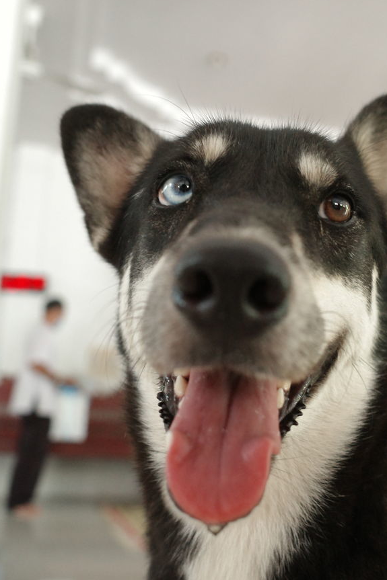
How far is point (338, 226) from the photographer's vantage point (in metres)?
1.36

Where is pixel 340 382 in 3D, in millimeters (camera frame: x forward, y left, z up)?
(1265, -309, -194)

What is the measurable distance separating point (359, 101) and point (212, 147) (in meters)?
6.55

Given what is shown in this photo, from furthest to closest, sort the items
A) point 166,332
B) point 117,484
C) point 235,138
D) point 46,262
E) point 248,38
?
1. point 46,262
2. point 117,484
3. point 248,38
4. point 235,138
5. point 166,332

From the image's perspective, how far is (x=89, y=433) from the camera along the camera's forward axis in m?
7.41

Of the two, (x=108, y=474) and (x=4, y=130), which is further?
(x=108, y=474)

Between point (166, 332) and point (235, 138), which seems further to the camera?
point (235, 138)

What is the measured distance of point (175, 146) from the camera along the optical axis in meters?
1.54

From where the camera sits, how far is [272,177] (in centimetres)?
133

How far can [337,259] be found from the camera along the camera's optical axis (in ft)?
4.30

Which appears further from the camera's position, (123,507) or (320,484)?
(123,507)

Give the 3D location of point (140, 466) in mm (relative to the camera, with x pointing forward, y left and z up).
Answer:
(1484, 127, -426)

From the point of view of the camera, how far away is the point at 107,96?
7.50 meters

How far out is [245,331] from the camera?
91 centimetres

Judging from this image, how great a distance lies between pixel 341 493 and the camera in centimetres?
125

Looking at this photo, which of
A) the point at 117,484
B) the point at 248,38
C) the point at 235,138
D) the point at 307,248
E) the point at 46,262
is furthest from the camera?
the point at 46,262

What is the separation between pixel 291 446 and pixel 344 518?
0.18 meters

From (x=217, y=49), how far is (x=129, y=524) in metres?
4.77

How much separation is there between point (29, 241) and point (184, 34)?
4.15 metres

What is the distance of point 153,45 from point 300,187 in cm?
564

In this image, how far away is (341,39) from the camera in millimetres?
6163

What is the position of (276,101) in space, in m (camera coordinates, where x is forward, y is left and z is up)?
(7.36, -1.02, 2.31)

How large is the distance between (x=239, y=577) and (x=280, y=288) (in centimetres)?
66
